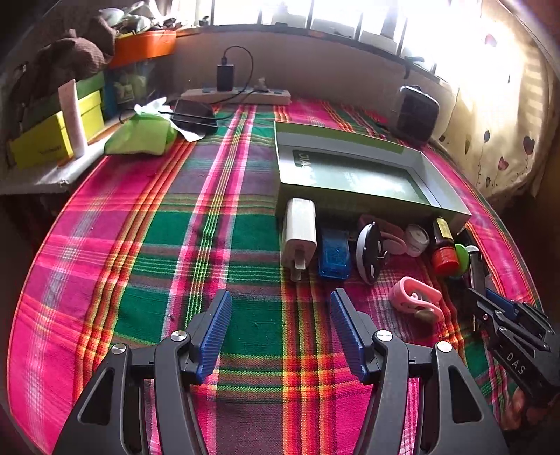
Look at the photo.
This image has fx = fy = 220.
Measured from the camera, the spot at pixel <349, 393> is 10.0cm away.
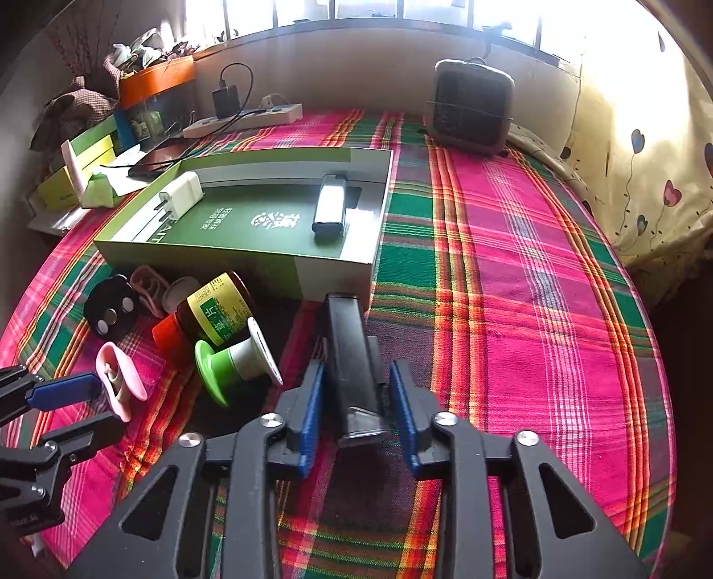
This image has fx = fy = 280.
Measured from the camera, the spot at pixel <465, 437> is 6.8cm away.
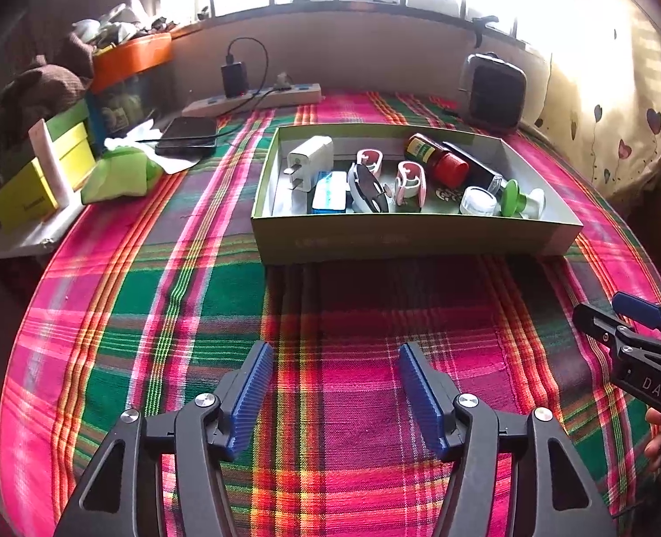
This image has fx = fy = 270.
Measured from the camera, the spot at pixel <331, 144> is 20.6cm away.
